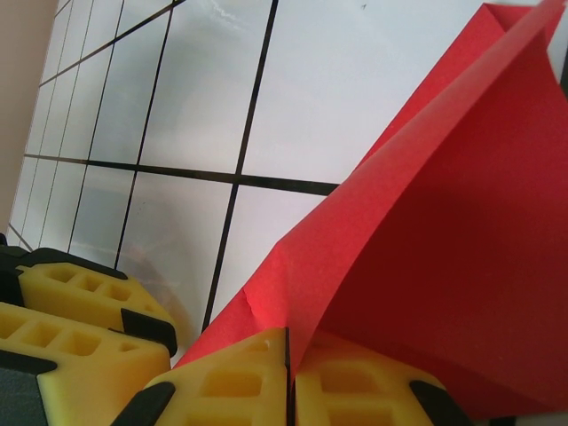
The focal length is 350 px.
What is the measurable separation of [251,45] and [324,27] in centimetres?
3.9

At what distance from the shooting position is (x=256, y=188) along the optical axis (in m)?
0.13

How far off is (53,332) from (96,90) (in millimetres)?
245

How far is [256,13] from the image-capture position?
0.15 m

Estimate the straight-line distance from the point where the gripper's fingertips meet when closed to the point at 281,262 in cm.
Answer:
2.2

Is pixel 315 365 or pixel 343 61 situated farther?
pixel 343 61

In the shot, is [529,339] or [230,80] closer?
[529,339]

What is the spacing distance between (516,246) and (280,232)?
0.07 meters

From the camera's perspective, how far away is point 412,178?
0.07 m

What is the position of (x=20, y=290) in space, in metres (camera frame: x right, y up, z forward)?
(-0.099, -0.028, 0.131)

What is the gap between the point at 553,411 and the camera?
0.201 feet

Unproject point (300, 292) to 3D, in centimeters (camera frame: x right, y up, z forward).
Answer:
(0.4, -1.7, 8.0)

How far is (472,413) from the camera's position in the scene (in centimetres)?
6.9

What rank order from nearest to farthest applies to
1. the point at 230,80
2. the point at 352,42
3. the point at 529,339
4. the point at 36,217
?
the point at 529,339, the point at 352,42, the point at 230,80, the point at 36,217

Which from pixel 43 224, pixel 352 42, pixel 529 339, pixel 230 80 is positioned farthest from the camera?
pixel 43 224

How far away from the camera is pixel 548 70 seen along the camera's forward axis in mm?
67

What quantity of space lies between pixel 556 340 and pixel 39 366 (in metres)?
0.12

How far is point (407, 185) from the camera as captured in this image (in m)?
0.07

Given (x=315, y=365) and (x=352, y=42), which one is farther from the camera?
(x=352, y=42)

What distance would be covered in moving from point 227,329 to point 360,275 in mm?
52

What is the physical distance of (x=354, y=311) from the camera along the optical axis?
8.1cm

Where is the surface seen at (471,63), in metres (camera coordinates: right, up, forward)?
(0.043, 0.035, 0.079)

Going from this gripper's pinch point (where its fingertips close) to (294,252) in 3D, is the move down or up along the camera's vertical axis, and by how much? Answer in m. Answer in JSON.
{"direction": "up", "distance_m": 0.026}

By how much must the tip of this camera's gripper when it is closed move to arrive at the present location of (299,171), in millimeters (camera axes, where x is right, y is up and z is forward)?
(3, 49, 22)

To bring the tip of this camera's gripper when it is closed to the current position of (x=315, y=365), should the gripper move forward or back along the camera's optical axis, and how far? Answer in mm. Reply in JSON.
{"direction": "back", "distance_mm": 24}

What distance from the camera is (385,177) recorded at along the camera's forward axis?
74 millimetres

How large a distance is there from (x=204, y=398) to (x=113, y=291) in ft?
0.34
